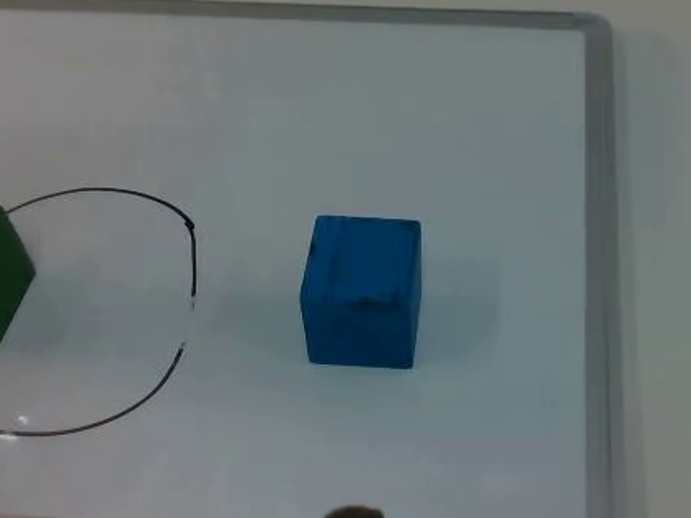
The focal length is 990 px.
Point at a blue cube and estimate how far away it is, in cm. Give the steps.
Pixel: (361, 281)
Opposite edges: (357, 364), (365, 217)
Size in the image = √((365 − 357)² + (364 − 217)²) = 147 px
True size ≈ 6.7 cm
Distance = focal length × true size ÷ size in the image = 990 × 6.7 ÷ 147 = 45.1 cm
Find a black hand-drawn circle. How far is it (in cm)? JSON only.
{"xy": [87, 190], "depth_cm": 54.1}
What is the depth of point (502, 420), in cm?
43.5
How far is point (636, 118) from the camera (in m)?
0.567
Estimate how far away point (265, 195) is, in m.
0.530
